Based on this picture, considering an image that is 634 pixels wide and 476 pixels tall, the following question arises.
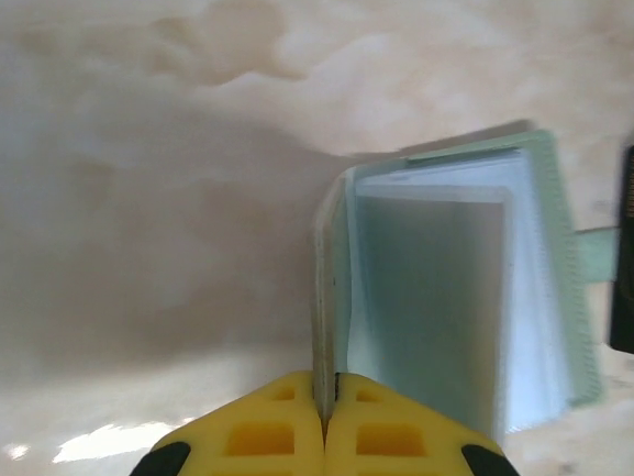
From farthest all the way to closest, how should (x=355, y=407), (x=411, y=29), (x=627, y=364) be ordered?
(x=627, y=364), (x=411, y=29), (x=355, y=407)

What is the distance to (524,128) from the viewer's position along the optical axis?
16.4 centimetres

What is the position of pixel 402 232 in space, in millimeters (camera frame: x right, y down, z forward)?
(28, -2, 143)

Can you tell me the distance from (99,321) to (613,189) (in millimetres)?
200

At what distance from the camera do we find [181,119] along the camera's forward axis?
0.130m

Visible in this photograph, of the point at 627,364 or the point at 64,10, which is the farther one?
the point at 627,364

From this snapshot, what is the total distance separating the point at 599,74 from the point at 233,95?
0.483 ft

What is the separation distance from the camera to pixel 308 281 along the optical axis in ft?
0.472

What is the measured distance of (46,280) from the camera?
122mm

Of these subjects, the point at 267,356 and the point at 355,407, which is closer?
the point at 355,407

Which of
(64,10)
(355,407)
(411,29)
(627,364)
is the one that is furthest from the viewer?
(627,364)

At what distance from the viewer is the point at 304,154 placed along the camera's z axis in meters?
0.141

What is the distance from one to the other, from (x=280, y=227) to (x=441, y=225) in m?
0.052

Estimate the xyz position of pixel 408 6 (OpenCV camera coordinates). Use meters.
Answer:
(0.031, -0.080, 0.148)

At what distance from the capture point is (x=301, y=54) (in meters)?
0.139

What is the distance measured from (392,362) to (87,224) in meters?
0.105

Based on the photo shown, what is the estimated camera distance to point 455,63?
0.505ft

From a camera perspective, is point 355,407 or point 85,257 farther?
point 85,257

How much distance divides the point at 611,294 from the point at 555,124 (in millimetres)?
75

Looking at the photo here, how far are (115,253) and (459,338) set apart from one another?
112 mm

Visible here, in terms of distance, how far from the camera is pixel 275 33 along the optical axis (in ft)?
0.446

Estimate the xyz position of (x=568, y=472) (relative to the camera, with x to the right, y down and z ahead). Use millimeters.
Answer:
(107, 99, 179)

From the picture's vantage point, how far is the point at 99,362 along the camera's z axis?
127 millimetres
